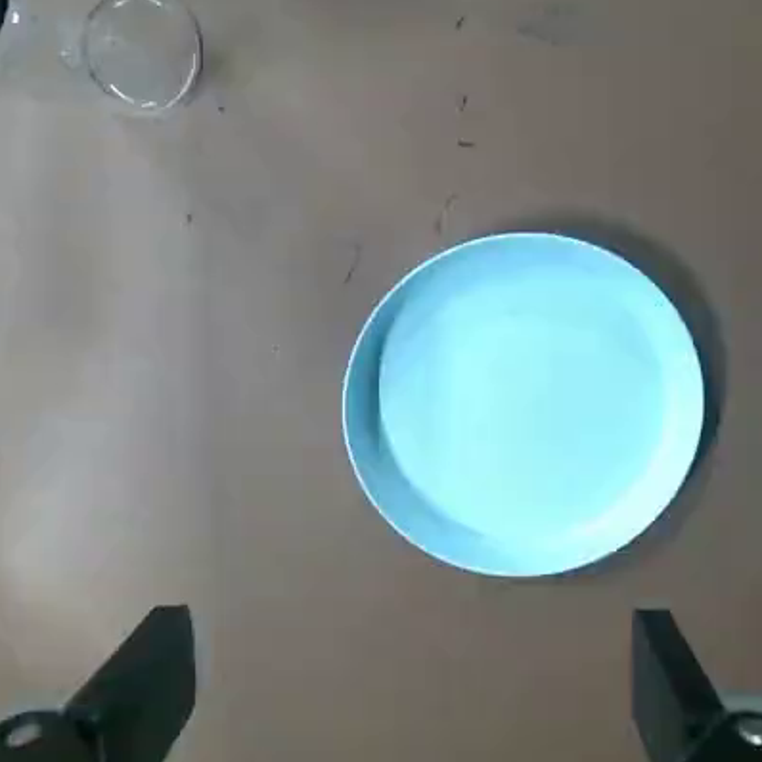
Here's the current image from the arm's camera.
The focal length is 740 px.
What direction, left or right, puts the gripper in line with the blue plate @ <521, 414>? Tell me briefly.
Right, that's it.
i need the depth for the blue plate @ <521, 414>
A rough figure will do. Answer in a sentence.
It's about 16 in away.
